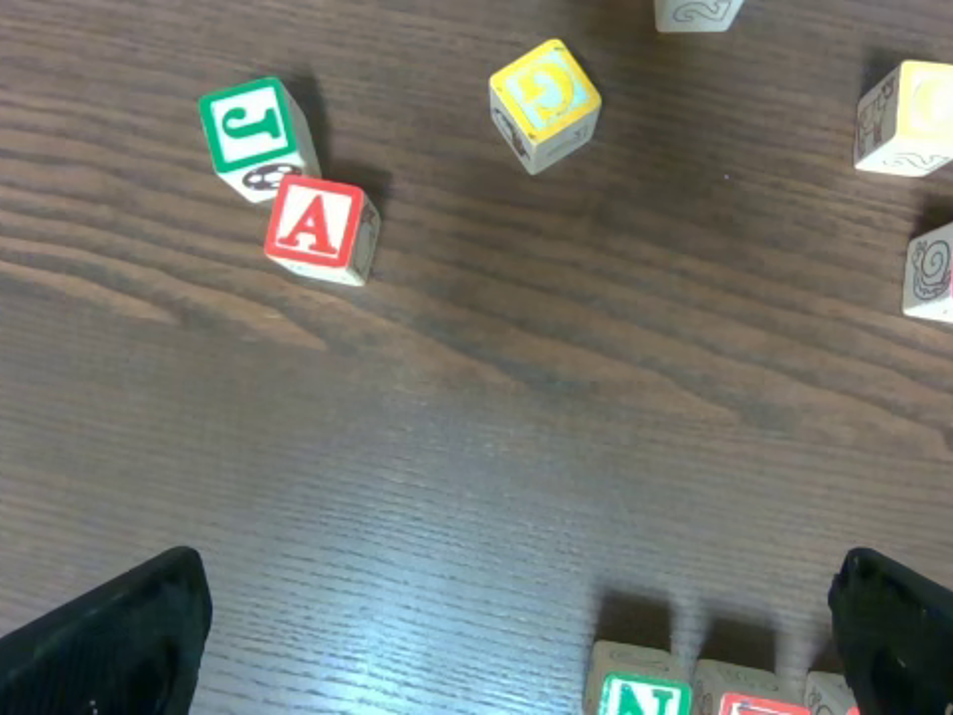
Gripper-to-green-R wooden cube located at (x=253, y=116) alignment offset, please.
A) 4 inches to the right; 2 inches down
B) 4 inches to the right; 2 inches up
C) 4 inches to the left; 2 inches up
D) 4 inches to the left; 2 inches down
C)
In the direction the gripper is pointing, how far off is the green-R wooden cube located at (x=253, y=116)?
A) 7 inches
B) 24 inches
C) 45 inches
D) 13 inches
A)
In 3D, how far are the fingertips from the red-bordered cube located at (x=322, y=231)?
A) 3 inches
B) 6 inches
B)
